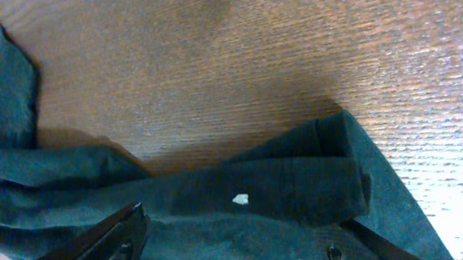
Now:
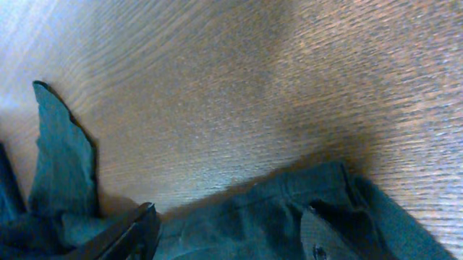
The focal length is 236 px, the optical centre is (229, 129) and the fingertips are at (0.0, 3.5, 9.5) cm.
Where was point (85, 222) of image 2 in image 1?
[11, 155]
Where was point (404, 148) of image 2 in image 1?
[361, 66]
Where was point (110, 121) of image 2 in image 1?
[63, 41]
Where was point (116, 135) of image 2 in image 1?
[70, 57]
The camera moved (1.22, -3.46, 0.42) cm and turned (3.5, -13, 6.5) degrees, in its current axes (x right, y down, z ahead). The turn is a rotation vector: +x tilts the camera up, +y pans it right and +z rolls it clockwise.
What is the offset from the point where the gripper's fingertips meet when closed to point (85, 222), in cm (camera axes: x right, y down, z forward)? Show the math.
In image 1: (11, 155)
Lens distortion: small
With the camera's turn undone = (11, 155) rotated by (-3.5, 13, -6.5) degrees = (97, 183)
Parallax in y = 183 − 222 = -39 px
Pixels from centre = 183 − 129 = 54 px
Depth = (focal length × move down − pixels from centre × move ahead) / parallax = (236 × (-3.46) − 54 × 0.42) / (-39) = (-816.56 − 22.68) / (-39) = -839.24 / (-39) = 21.5 cm
Right of the camera ≈ -13.3 cm
Down from the camera ≈ 8.7 cm
Offset = (right, down, depth) − fingertips = (-13.3, 8.7, 21.5) − (0.0, 3.5, 9.5) = (-13.3, 5.2, 12.0) cm
Would the fingertips close on that exact spot? no
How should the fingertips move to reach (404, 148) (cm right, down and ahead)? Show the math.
In image 1: (361, 66)
Lens distortion: small
With the camera's turn undone = (361, 66) rotated by (-3.5, 13, -6.5) degrees = (430, 52)
Parallax in y = 52 − 148 = -96 px
Pixels from centre = 52 − 129 = -77 px
Depth = (focal length × move down − pixels from centre × move ahead) / parallax = (236 × (-3.46) − (-77) × 0.42) / (-96) = (-816.56 − (-32.34)) / (-96) = -784.22 / (-96) = 8.2 cm
Right of the camera = (x − centre x) × depth / focal length = (404 − 229) × 8.2 / 236 = 6.1 cm
Down from the camera = (y − centre y) × depth / focal length = (148 − 129) × 8.2 / 236 = 0.7 cm
Offset = (right, down, depth) − fingertips = (6.1, 0.7, 8.2) − (0.0, 3.5, 9.5) = (6.1, -2.8, -1.3) cm
Would the fingertips close on that exact spot? no
